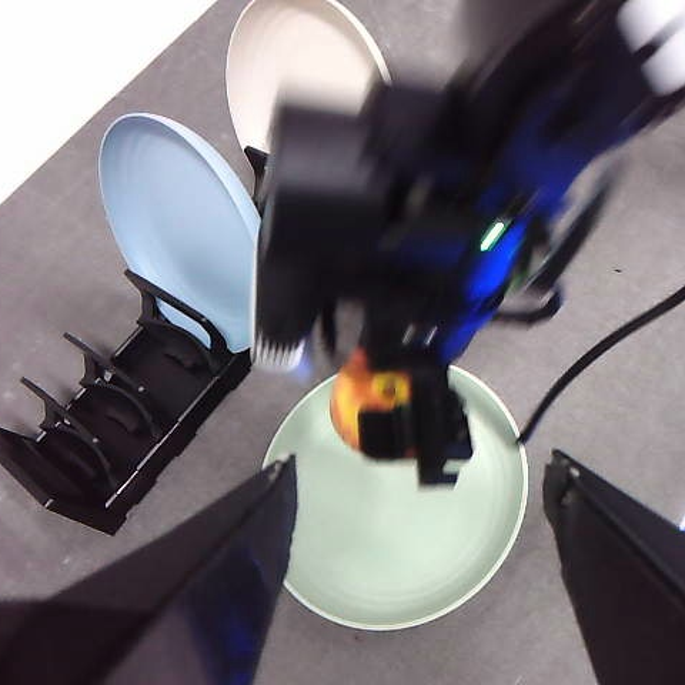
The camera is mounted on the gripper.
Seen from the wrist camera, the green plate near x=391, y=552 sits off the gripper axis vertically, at 23.1 cm down.
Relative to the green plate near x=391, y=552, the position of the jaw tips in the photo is higher.
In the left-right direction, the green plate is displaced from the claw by 2.2 cm left.
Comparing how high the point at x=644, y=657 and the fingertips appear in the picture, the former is lower.
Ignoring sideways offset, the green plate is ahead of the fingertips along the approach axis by 26.8 cm.
